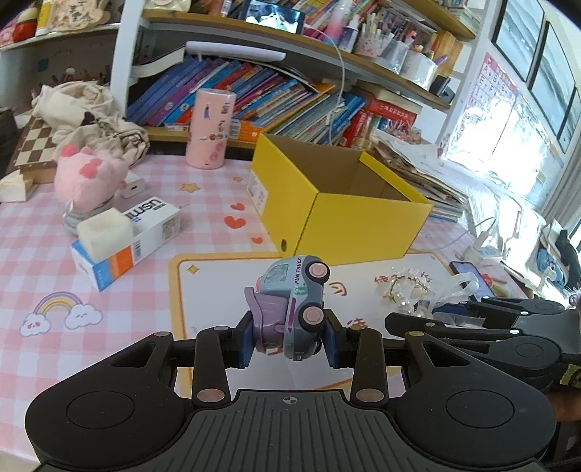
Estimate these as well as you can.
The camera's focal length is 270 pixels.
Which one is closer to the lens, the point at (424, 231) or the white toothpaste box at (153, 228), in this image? The white toothpaste box at (153, 228)
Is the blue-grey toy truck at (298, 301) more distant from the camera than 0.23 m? No
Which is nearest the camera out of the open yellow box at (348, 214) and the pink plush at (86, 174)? The pink plush
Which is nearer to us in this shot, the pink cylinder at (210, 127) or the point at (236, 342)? The point at (236, 342)
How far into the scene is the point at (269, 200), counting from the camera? 0.415 m
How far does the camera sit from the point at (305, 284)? 0.142 m
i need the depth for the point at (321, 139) 0.767 m
